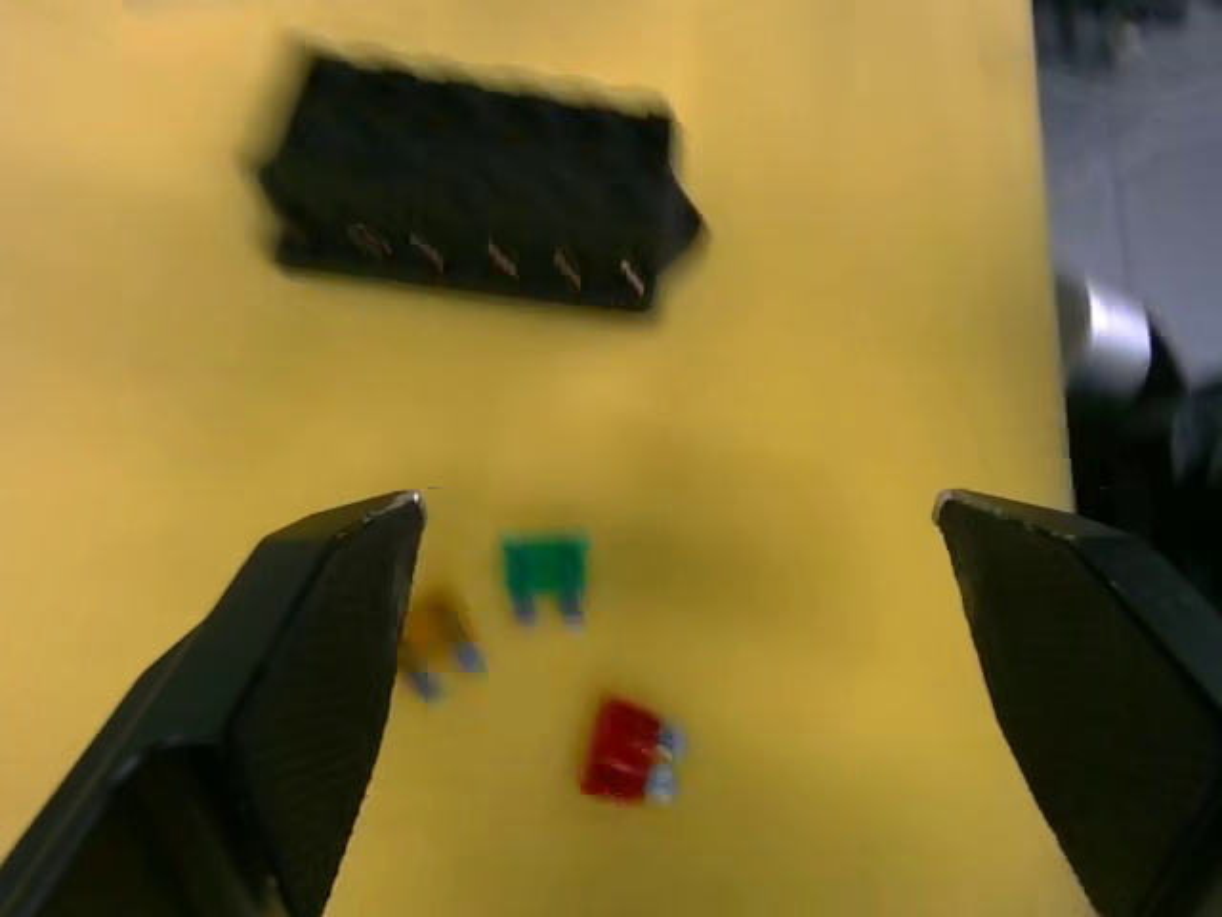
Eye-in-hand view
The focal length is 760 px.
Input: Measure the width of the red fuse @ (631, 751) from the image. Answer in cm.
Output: That'd be about 1.8 centimeters.
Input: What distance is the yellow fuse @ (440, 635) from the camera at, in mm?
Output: About 153 millimeters.
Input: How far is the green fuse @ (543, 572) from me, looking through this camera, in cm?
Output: The green fuse @ (543, 572) sits about 16.2 centimeters away.
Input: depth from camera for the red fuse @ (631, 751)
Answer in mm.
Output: Maybe 146 millimeters.
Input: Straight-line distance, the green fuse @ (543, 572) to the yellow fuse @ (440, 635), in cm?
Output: My estimate is 2.5 centimeters.
